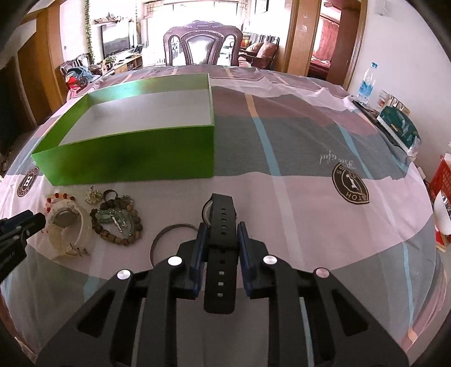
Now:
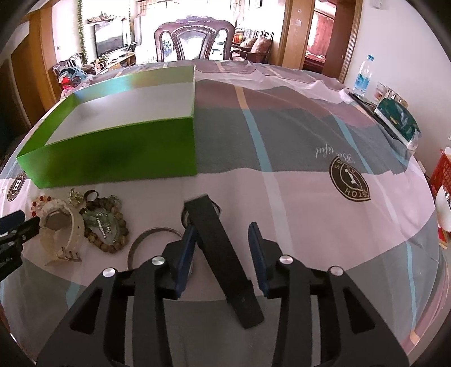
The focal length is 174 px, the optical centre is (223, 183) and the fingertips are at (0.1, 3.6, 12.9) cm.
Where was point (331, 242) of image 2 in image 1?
[332, 241]
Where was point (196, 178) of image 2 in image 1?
[212, 180]
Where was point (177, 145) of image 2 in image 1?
[198, 151]
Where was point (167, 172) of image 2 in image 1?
[185, 174]
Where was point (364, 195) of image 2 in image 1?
[364, 198]
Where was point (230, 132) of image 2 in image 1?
[242, 139]
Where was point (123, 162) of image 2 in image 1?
[141, 164]
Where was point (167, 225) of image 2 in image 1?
[187, 222]
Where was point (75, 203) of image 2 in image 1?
[93, 201]
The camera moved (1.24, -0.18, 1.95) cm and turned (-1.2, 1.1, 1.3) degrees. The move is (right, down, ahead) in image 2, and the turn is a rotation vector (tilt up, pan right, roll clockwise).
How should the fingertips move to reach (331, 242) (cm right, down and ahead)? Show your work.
In image 1: (332, 241)
Lens distortion: too large to triangulate
Estimated depth: about 14.7 cm
Right of the camera: about 11.2 cm
Down from the camera: about 6.1 cm
Offset = (right, down, depth) - fingertips = (11.2, 6.1, 14.7) - (0.1, 3.6, 12.9) = (11.1, 2.5, 1.8) cm
If I closed now, would that point be between the fingertips? no
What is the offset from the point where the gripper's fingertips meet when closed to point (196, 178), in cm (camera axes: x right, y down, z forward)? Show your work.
In image 1: (212, 180)
Lens distortion: small
Without the rotation = (212, 180) rotated by (1.2, -1.1, -1.3) degrees = (209, 177)
Disparity in x = 209 - 196 = 13 px
Pixels from centre = 209 - 223 = -14 px
Depth = (focal length * move right - pixels from centre * move ahead) / disparity = (174 * 1.24 - (-14) * 1.95) / 13 = (215.76 - (-27.3)) / 13 = 243.06 / 13 = 18.7 cm
Right of the camera = (x - centre x) * depth / focal length = (196 - 223) * 18.7 / 174 = -2.9 cm
Down from the camera = (y - centre y) * depth / focal length = (178 - 183) * 18.7 / 174 = -0.5 cm
Offset = (right, down, depth) - fingertips = (-2.9, -0.5, 18.7) - (0.1, 3.6, 12.9) = (-3.0, -4.1, 5.8) cm
If I closed now, would that point be between the fingertips? no
